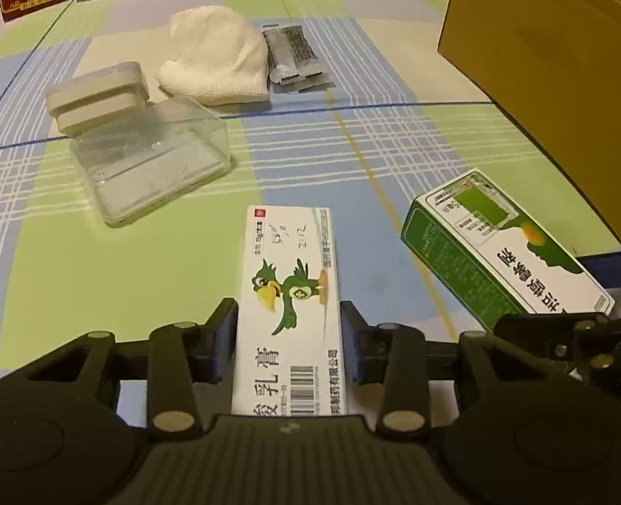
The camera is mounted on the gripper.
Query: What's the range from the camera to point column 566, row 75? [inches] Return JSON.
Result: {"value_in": 9.0}
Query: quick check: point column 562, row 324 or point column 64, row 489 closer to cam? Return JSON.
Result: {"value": "point column 64, row 489"}
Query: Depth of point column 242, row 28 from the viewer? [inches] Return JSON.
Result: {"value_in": 9.9}
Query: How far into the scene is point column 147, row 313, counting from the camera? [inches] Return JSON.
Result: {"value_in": 6.6}
